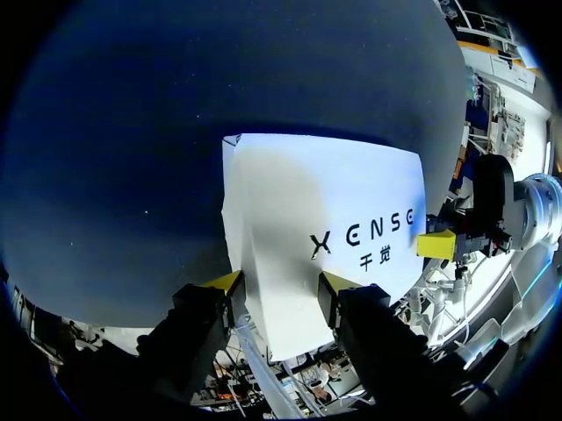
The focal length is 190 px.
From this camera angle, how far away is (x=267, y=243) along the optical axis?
0.105m

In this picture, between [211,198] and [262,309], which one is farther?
[211,198]

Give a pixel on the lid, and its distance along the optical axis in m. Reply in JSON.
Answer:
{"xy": [333, 203], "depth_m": 0.122}

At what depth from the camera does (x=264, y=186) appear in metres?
0.103

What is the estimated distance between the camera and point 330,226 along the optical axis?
122 millimetres

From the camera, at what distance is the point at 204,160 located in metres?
0.119

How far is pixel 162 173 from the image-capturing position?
109 millimetres

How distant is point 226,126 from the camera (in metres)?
0.115

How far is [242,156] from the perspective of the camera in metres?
0.097

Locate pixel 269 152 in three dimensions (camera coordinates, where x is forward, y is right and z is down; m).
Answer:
(0.102, -0.008, -0.031)

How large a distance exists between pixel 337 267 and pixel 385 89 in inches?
7.60

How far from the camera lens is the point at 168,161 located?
0.108m

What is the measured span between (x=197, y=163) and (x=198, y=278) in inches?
4.57

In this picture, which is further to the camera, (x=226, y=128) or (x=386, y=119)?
(x=386, y=119)

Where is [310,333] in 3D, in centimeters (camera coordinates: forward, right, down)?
(12.1, 2.2, 10.2)

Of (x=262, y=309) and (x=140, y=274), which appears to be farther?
(x=140, y=274)

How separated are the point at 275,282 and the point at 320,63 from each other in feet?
0.553

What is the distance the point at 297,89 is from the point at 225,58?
6.0 centimetres
